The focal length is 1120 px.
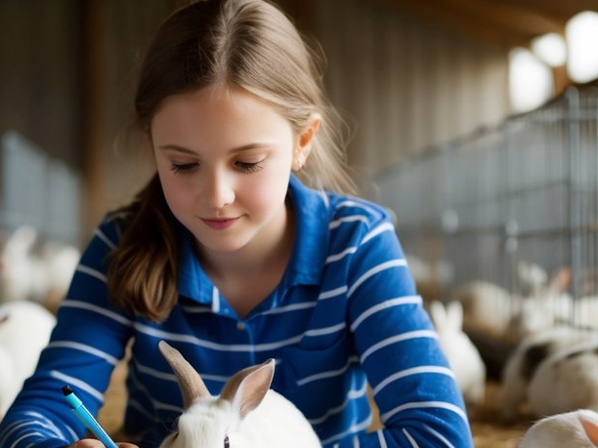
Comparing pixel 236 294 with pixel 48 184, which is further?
pixel 48 184

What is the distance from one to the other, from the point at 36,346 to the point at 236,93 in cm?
243

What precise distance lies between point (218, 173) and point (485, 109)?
12439 mm

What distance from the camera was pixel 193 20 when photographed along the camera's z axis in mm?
2347

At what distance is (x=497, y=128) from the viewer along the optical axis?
587 centimetres

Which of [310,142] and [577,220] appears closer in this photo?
[310,142]

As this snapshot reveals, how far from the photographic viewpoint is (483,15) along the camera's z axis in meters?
13.3

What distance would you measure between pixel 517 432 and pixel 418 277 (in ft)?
16.3

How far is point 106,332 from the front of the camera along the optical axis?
244cm

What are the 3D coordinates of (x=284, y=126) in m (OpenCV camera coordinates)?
(-0.03, -0.20, 2.28)

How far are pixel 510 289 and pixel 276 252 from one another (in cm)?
352

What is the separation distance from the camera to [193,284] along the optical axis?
2.41 meters

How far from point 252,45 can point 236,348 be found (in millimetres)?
655

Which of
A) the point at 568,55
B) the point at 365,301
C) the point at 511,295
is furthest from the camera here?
the point at 568,55

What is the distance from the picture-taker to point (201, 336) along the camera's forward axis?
246cm

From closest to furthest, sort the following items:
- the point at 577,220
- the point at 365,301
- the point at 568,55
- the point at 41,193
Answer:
the point at 365,301
the point at 577,220
the point at 41,193
the point at 568,55

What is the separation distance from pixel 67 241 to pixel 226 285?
8728mm

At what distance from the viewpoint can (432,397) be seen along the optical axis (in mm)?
2233

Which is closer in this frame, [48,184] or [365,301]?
[365,301]

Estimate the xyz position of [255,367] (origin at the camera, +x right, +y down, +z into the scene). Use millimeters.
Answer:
(-77, 254, 1977)

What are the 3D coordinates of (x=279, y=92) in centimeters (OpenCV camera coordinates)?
(-4, -26, 228)

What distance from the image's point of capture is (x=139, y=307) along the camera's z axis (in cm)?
240

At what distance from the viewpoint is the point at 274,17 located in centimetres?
246
